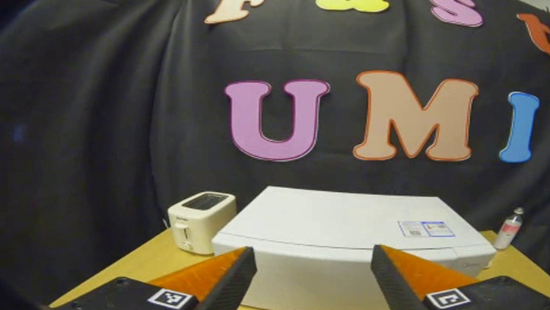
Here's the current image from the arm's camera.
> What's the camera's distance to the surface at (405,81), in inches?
19.8
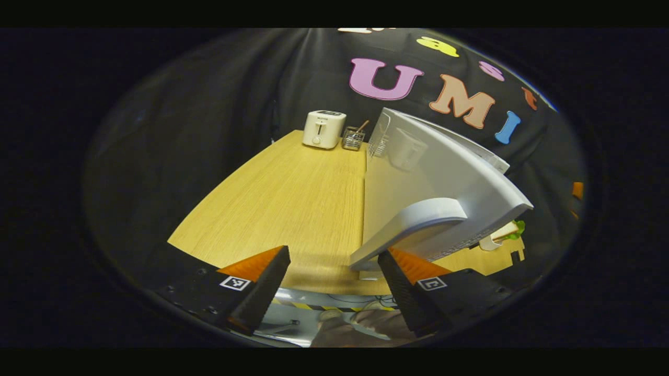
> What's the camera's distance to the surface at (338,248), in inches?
10.5
